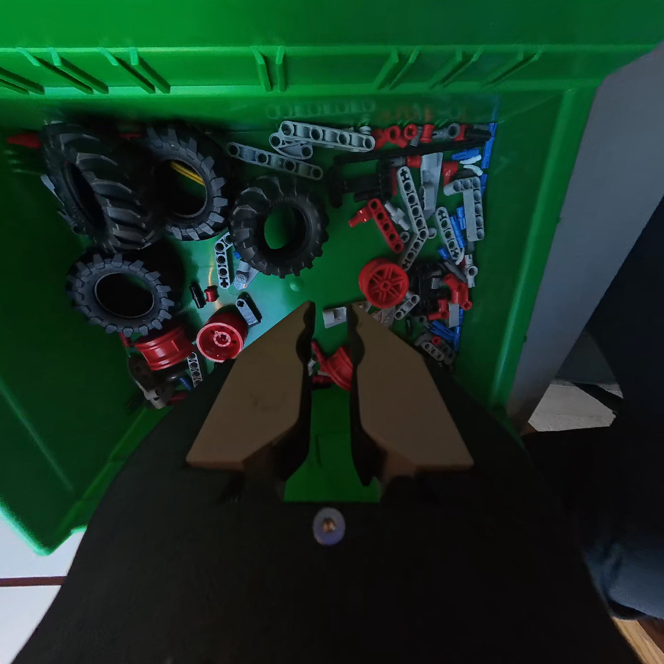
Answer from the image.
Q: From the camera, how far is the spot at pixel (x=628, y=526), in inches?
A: 7.5 in or so.
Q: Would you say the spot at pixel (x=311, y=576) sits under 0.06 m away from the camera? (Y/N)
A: Y
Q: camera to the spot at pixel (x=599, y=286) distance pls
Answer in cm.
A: It's 23.4 cm away.
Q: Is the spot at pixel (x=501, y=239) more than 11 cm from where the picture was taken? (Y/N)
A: Y
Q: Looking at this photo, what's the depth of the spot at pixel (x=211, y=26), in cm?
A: 8.0 cm or so.
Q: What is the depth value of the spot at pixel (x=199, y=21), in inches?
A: I'd estimate 3.1 in.
